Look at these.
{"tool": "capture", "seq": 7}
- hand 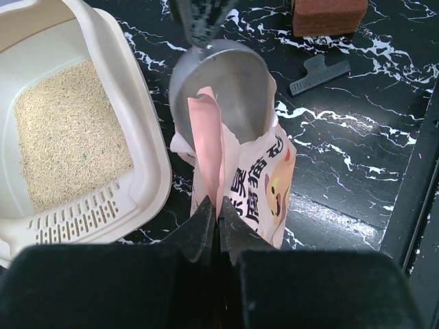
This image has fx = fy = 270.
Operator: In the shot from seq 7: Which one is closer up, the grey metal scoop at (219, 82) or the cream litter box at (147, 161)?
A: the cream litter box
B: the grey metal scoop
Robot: B
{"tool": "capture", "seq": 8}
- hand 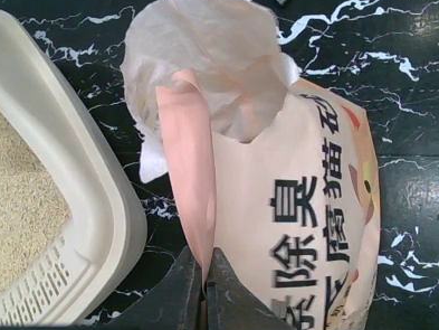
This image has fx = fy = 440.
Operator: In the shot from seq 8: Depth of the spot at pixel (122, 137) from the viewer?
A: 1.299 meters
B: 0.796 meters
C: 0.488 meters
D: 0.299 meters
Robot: C
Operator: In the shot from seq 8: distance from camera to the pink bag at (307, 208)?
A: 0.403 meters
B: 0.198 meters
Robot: B
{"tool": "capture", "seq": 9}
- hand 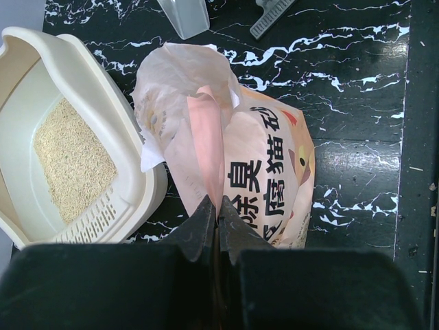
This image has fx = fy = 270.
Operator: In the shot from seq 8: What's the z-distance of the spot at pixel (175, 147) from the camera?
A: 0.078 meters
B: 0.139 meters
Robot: B
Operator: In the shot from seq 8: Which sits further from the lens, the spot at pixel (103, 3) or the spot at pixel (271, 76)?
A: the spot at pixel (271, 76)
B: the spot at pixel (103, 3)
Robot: B
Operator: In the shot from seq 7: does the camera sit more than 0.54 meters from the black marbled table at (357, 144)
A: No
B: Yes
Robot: A
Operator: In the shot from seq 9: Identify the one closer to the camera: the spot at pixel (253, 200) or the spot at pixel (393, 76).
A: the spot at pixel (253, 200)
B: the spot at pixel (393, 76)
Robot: A
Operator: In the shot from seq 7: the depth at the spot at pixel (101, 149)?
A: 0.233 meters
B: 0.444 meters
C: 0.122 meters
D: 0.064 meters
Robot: B
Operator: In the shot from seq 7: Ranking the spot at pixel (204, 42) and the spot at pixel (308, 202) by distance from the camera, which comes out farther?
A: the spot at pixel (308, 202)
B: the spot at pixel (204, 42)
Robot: A
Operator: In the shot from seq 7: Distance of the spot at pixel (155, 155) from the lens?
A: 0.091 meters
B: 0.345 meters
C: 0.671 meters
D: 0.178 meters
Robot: B
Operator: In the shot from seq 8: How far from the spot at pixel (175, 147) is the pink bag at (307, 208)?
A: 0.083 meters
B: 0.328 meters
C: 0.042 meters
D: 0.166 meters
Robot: A
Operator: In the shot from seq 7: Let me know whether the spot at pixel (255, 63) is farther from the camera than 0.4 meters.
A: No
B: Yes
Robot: A
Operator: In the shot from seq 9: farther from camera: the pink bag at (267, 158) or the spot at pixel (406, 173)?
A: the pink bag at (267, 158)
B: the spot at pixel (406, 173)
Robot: B
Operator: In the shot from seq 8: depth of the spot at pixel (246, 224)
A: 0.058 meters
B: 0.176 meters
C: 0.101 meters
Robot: B
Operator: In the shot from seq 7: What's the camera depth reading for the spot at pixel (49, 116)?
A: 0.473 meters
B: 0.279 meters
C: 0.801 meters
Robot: A
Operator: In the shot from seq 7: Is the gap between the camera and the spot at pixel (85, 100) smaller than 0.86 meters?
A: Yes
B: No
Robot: A
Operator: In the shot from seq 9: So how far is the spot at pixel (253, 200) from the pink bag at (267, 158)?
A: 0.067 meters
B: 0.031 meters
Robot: B
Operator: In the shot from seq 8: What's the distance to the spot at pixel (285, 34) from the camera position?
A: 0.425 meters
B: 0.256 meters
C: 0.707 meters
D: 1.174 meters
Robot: A
